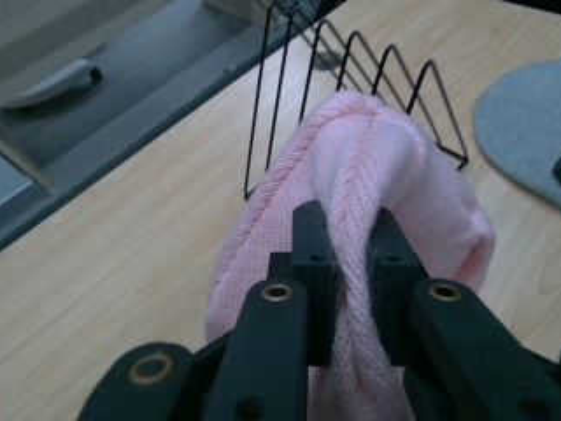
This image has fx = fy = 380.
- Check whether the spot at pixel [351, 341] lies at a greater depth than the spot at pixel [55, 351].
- no
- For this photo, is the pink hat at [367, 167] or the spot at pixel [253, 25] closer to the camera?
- Comparing the pink hat at [367, 167] and the spot at pixel [253, 25], the smaller distance from the camera belongs to the pink hat at [367, 167].
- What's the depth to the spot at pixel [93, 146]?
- The spot at pixel [93, 146] lies at roughly 1505 mm from the camera.
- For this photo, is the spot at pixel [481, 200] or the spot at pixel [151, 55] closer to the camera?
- In the comparison between the spot at pixel [481, 200] and the spot at pixel [151, 55], the closer to the camera is the spot at pixel [481, 200].
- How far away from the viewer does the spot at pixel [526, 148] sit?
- From where the picture was taken, the spot at pixel [526, 148] is about 384 mm away.
